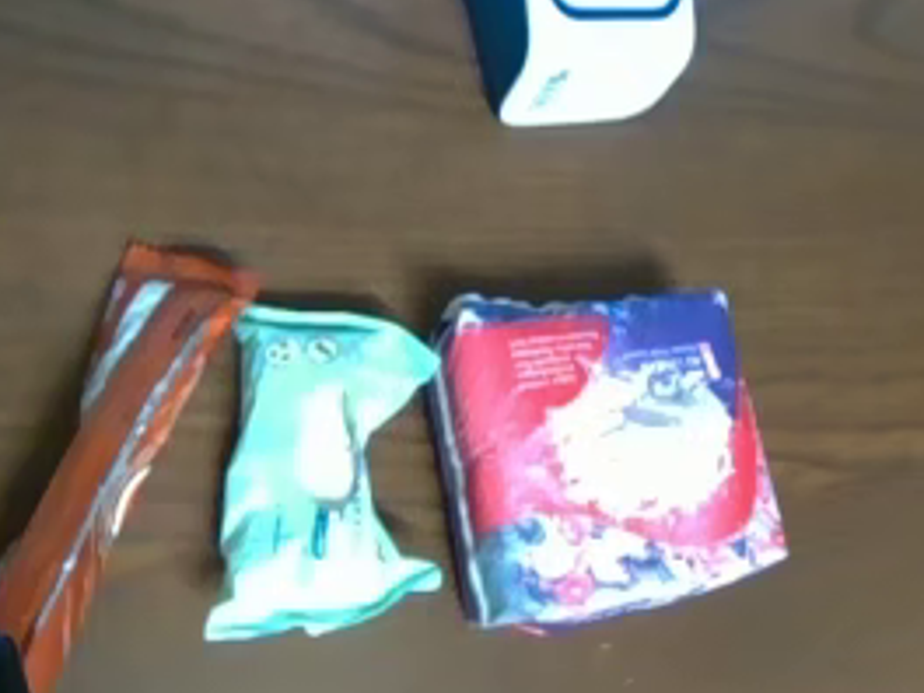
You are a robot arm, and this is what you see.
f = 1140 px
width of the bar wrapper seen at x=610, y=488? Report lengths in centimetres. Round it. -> 13 centimetres
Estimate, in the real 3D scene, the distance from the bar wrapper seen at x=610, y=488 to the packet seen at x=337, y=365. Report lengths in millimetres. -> 112 millimetres
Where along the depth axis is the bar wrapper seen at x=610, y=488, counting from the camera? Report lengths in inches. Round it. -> 17 inches
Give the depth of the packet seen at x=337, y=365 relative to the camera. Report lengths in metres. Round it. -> 0.42 metres
